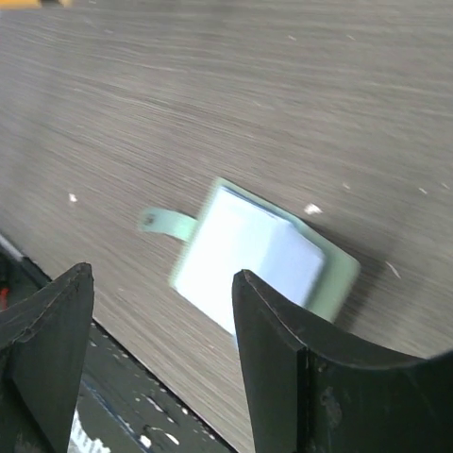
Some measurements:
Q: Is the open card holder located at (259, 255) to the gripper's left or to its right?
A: Right, I think.
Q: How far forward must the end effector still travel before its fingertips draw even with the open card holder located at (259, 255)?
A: Around 0.094 metres forward.
